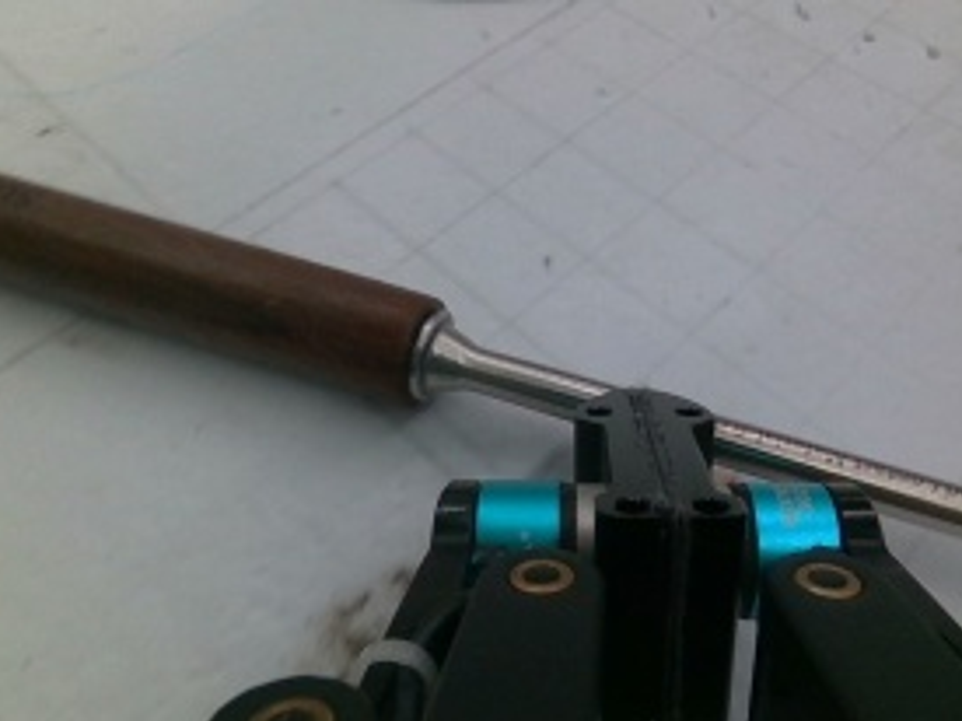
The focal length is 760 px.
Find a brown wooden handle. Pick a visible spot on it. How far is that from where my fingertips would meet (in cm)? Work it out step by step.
Where the fingertips would meet: at (628, 470), depth: about 11.4 cm
Brown wooden handle: at (281, 309), depth: about 11.6 cm
Forward = object depth - fingertip depth = 11.6 - 11.4 = 0.2 cm
Right of the fingertips: about -5.3 cm
Down from the fingertips: about -2.4 cm
Straight-line distance = sqrt(forward^2 + right^2 + down^2) = sqrt(0.2^2 + (-5.3)^2 + (-2.4)^2) = 5.8 cm
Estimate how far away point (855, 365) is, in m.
0.12
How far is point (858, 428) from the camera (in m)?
0.12
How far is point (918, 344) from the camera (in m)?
0.13
